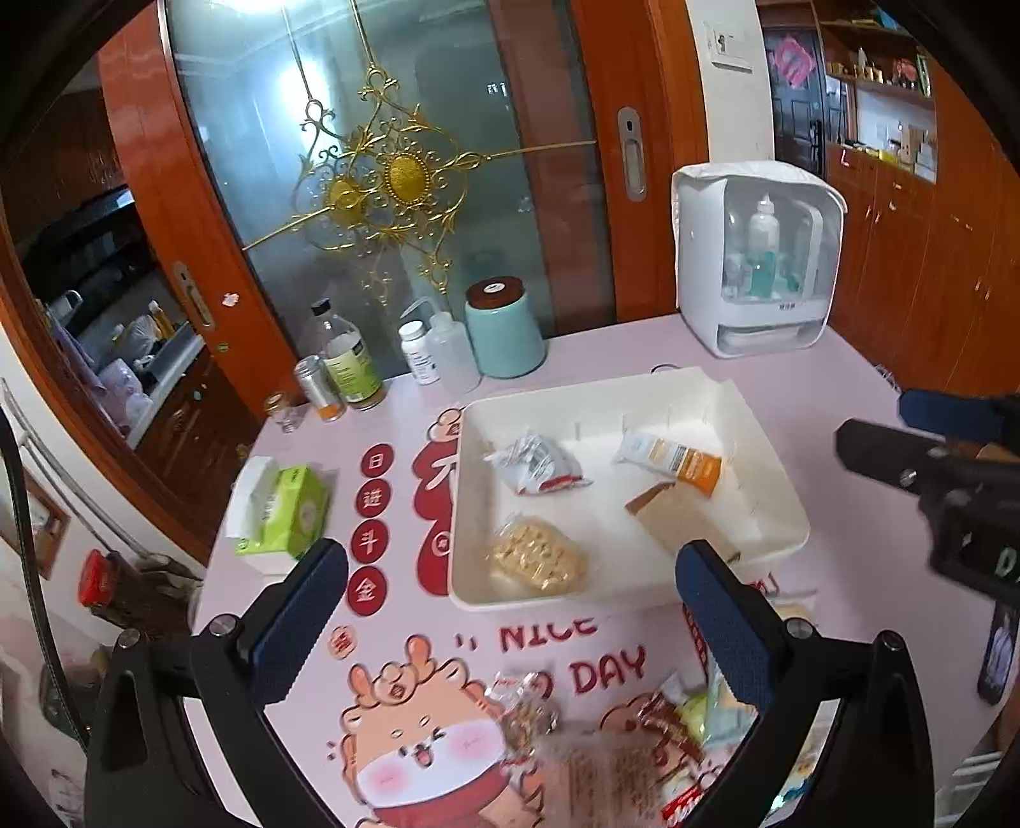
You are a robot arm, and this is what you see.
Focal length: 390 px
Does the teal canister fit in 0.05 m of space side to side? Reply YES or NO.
NO
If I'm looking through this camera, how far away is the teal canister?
0.555 m
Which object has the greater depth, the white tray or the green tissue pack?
the green tissue pack
